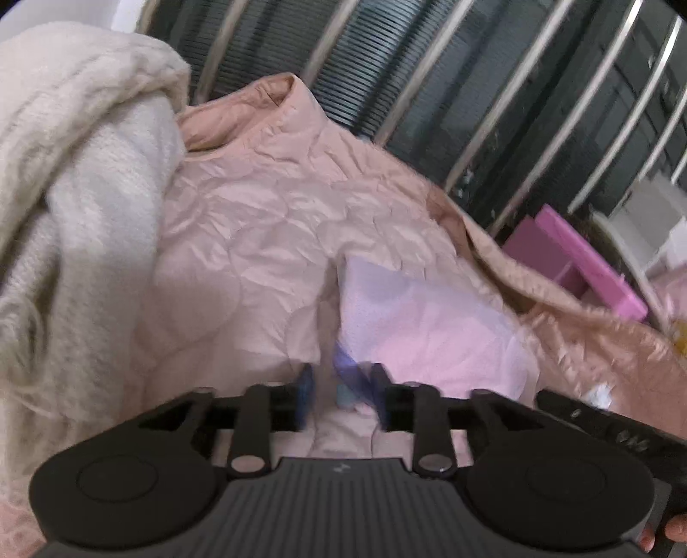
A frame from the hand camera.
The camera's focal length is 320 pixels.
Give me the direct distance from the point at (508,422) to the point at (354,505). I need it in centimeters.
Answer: 5.4cm
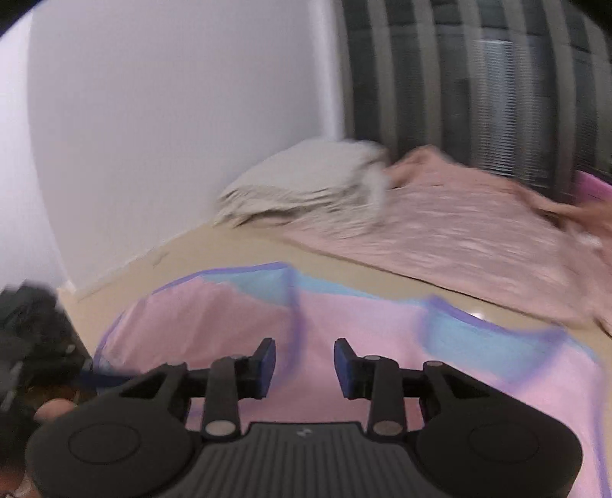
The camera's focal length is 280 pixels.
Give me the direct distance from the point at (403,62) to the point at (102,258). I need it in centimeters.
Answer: 90.8cm
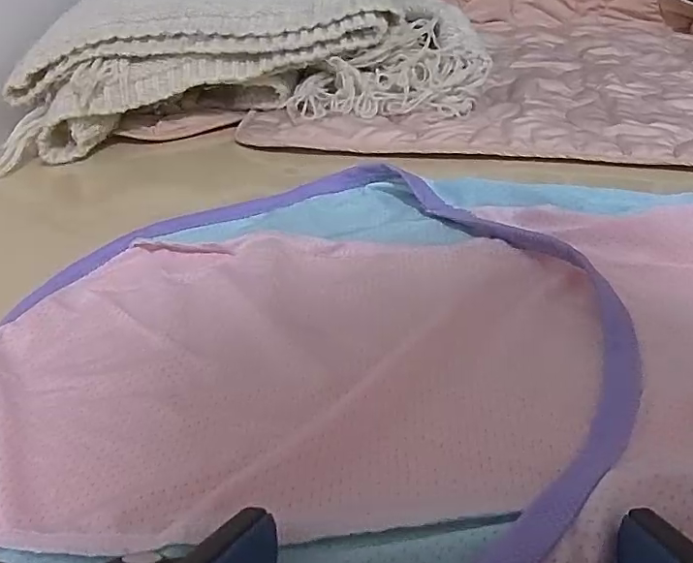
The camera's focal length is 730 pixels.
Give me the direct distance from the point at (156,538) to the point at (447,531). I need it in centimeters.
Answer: 7.3cm
